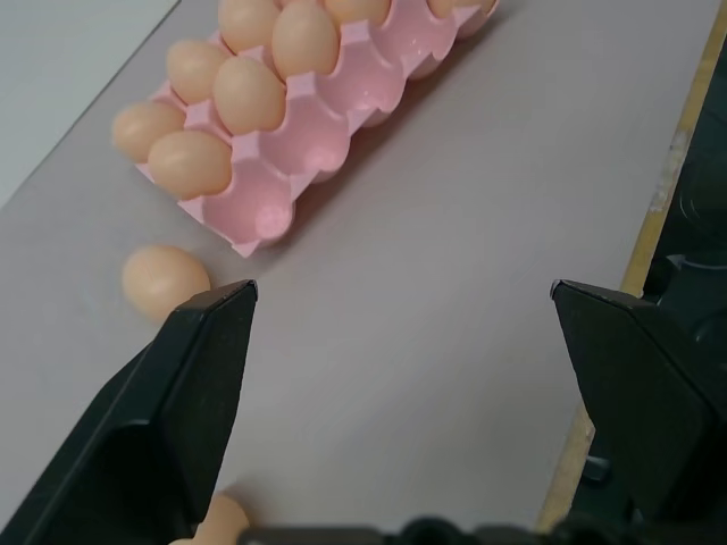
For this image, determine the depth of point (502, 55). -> ~26.5 cm
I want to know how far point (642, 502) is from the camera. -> ~7.0 cm
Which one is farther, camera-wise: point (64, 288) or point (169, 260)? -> Point (64, 288)
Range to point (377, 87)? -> ~25.3 cm
